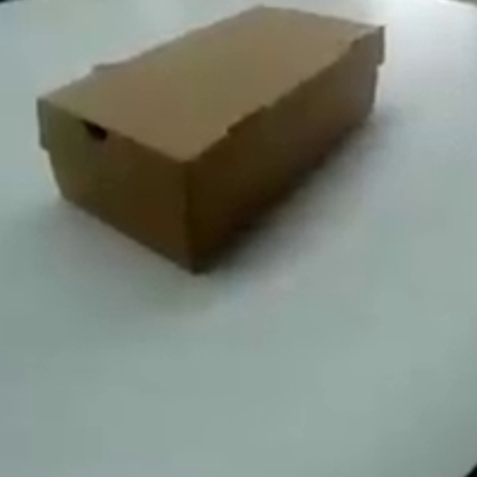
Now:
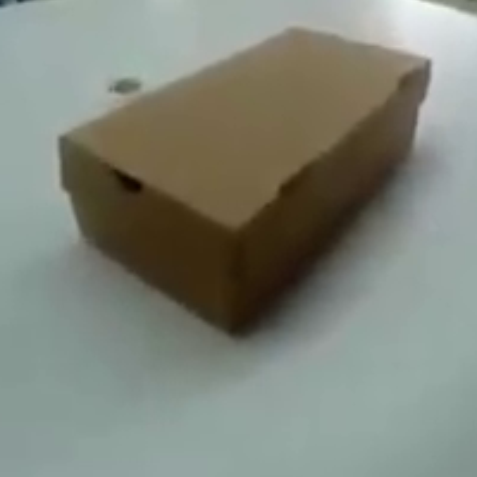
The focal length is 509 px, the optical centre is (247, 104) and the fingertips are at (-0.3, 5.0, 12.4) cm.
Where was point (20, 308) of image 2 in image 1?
[4, 261]
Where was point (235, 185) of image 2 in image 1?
[189, 131]
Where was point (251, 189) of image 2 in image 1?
[204, 132]
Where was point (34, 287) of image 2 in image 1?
[18, 244]
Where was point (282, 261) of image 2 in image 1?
[240, 206]
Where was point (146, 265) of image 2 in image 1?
[117, 215]
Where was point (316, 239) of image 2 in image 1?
[274, 188]
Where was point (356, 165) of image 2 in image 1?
[311, 119]
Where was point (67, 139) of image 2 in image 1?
[45, 101]
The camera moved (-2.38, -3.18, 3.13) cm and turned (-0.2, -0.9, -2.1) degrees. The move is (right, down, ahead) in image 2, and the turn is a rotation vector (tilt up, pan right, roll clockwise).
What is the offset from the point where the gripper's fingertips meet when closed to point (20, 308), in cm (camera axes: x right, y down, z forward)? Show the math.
Same point in image 1: (4, 261)
Lens distortion: too large to triangulate
Depth by eye ~ 29.7 cm
Right of the camera ~ -15.3 cm
Down from the camera ~ 13.8 cm
From the fingertips = (right, down, depth) - fingertips = (-15.3, 13.8, 29.7) - (-0.3, 5.0, 12.4) = (-15.0, 8.8, 17.3) cm
Is that point where the fingertips would close? no
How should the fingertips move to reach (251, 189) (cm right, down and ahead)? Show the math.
Same point in image 1: (204, 132)
Lens distortion: small
With the camera's turn undone = (204, 132) rotated by (0.2, 0.9, 2.1) degrees = (211, 129)
Disparity in y = 129 - 189 = -60 px
Pixels from centre = 129 - 104 = 25 px
Depth = (focal length * move down - pixels from centre * move ahead) / disparity = (509 * (-3.18) - 25 * 3.13) / (-60) = (-1618.62 - 78.25) / (-60) = -1696.87 / (-60) = 28.3 cm
Right of the camera = (x - centre x) * depth / focal length = (251 - 247) * 28.3 / 509 = 0.2 cm
Down from the camera = (y - centre y) * depth / focal length = (189 - 104) * 28.3 / 509 = 4.7 cm
From the fingertips = (right, down, depth) - fingertips = (0.2, 4.7, 28.3) - (-0.3, 5.0, 12.4) = (0.5, -0.3, 15.9) cm
Is that point where the fingertips would close? no
